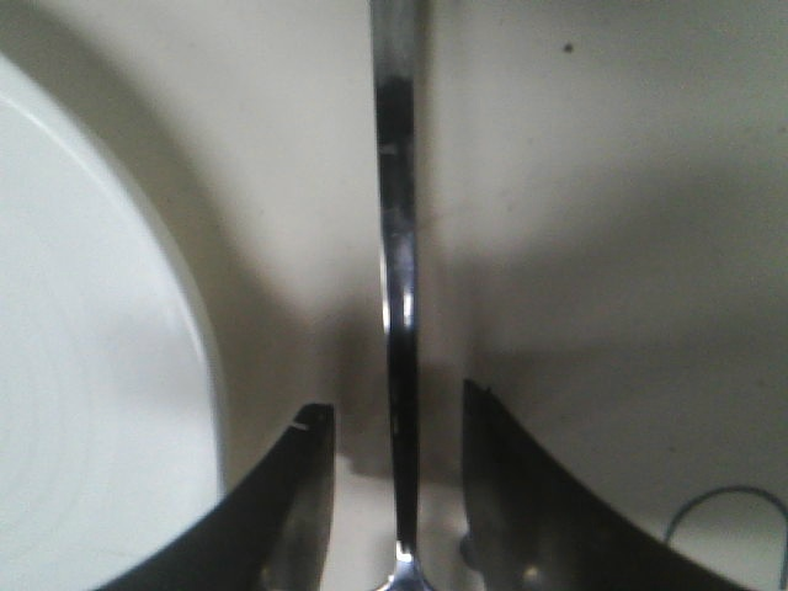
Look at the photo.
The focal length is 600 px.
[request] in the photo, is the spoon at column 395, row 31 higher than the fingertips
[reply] yes
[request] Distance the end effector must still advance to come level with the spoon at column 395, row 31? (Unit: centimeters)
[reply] 2.0 cm
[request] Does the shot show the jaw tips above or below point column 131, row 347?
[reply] below
